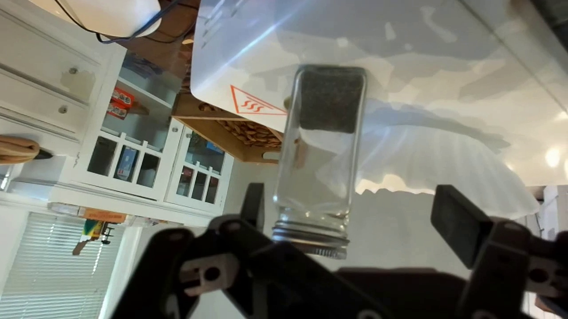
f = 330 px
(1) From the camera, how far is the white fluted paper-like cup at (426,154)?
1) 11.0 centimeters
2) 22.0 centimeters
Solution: 2) 22.0 centimeters
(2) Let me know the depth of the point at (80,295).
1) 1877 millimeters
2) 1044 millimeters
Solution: 1) 1877 millimeters
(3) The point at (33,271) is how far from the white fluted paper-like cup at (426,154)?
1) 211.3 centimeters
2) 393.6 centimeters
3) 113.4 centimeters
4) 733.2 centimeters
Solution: 1) 211.3 centimeters
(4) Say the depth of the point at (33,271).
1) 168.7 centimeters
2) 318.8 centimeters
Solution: 1) 168.7 centimeters
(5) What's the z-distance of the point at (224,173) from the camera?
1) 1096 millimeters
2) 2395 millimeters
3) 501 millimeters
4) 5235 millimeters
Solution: 2) 2395 millimeters
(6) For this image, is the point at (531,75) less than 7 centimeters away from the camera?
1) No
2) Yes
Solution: 1) No
